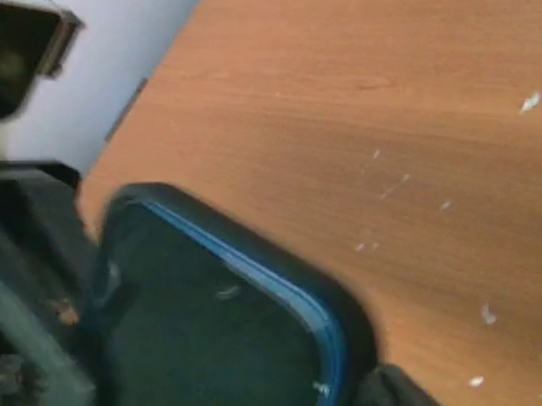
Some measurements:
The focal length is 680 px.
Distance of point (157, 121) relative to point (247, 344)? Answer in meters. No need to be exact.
0.53 meters
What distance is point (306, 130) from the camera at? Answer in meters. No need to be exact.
0.49 meters
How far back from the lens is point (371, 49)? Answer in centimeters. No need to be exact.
49 centimeters
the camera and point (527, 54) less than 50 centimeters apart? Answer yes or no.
yes
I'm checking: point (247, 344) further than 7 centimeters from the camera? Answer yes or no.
yes
